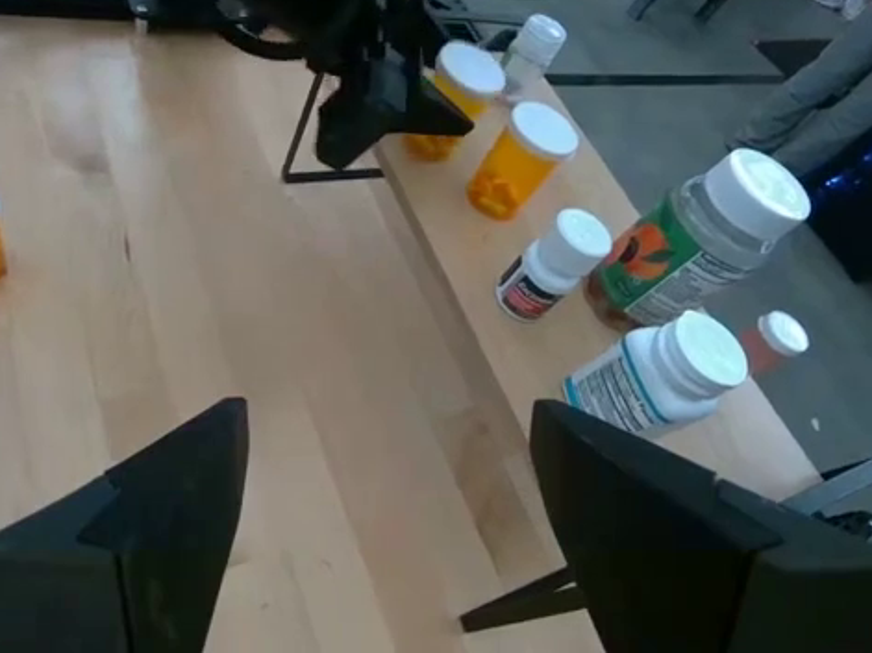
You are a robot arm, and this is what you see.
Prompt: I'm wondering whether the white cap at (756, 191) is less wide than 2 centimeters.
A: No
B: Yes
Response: A

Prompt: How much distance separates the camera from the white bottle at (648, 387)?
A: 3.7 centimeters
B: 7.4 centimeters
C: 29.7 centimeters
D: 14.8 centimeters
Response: C

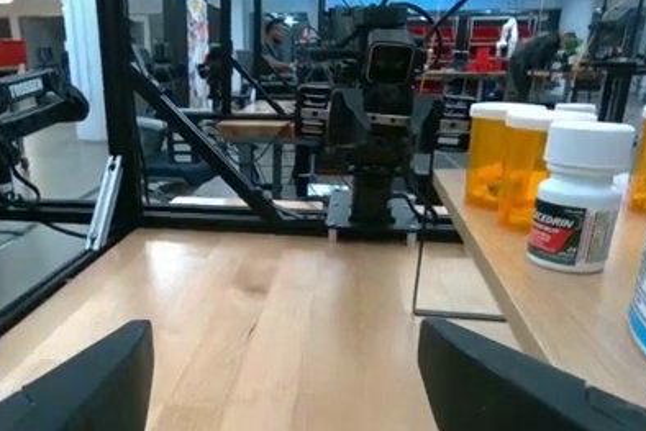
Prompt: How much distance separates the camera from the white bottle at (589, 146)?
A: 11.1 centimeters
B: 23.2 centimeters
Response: B

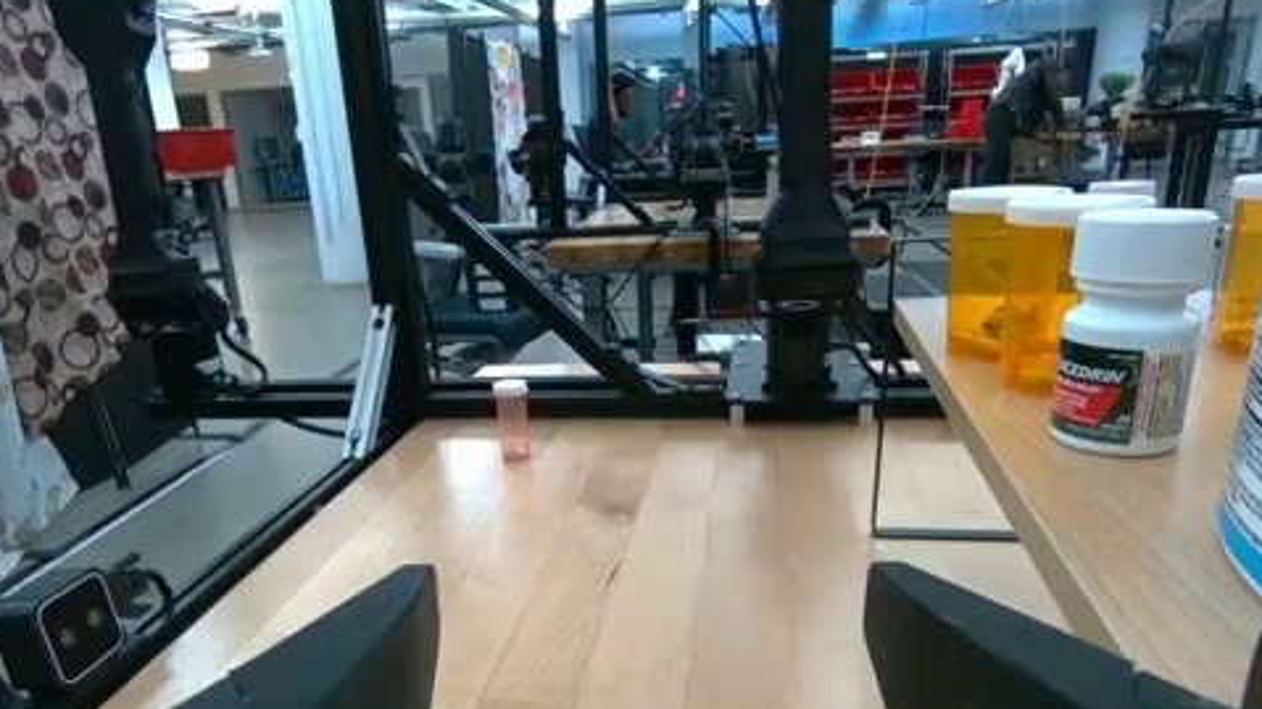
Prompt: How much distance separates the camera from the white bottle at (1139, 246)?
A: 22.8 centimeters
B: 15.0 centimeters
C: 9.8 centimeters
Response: A

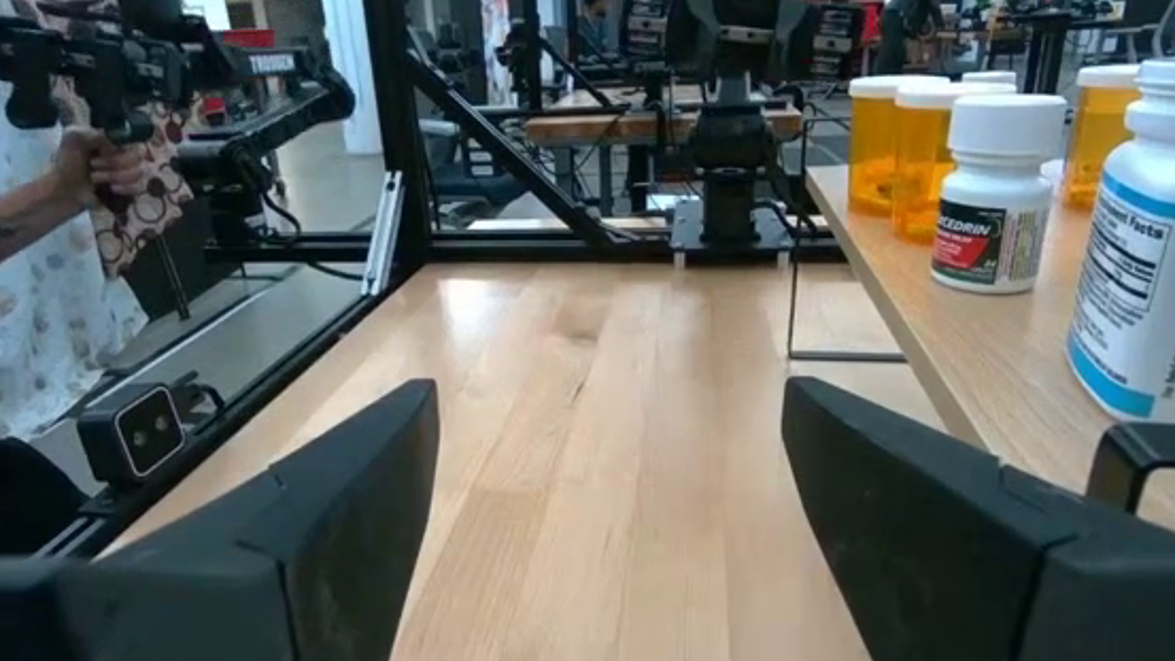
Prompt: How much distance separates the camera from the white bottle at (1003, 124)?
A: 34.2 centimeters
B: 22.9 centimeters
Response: B

